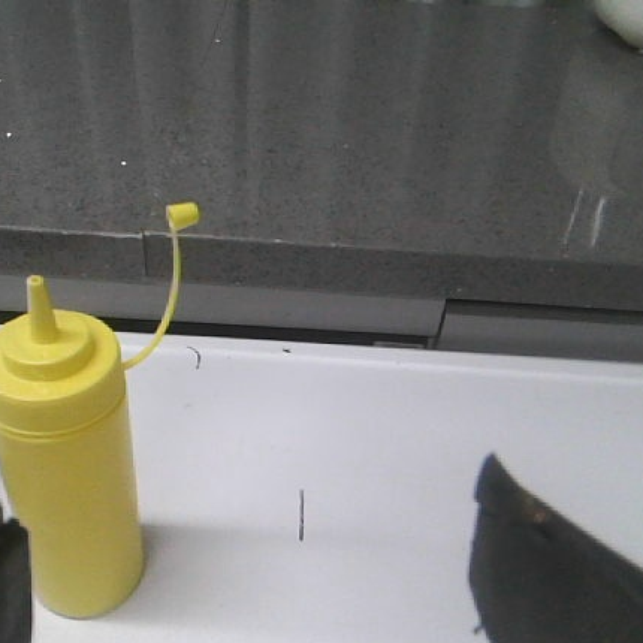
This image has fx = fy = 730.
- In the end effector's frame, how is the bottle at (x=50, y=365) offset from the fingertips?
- 7.8cm left / 4.3cm down / 17.8cm forward.
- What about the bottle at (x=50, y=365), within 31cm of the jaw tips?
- Yes.
